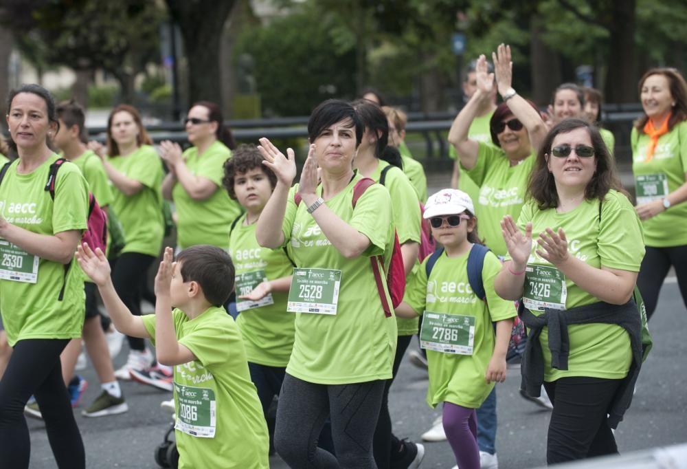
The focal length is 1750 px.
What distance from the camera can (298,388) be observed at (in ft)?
23.3

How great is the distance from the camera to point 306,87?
57.8 m

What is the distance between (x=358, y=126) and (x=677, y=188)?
3913 mm

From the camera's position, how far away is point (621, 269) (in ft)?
22.2

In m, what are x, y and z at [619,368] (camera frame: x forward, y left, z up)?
(6.85, -1.08, -0.53)

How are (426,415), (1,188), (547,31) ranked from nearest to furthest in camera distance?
1. (1,188)
2. (426,415)
3. (547,31)

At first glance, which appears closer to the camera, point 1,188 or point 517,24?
point 1,188

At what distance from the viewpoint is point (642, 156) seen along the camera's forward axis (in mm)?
10833

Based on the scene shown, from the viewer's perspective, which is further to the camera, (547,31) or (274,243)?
(547,31)

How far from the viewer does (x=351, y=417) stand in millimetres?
6974

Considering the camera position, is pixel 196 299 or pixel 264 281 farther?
pixel 264 281

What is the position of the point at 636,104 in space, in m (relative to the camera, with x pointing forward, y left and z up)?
(29.60, -4.95, 2.20)

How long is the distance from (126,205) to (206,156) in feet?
2.96

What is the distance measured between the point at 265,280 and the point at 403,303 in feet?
2.61

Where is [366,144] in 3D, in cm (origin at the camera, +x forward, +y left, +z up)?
(848, -11, 43)

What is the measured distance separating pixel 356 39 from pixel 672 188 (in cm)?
3619

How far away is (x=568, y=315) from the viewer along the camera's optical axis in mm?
6912

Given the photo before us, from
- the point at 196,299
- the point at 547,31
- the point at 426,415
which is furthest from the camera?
the point at 547,31

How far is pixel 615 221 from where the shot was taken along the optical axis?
687 cm

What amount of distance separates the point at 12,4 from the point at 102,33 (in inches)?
940

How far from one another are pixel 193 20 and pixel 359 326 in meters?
19.2

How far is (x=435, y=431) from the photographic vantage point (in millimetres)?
10322

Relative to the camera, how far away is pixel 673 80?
10642 mm
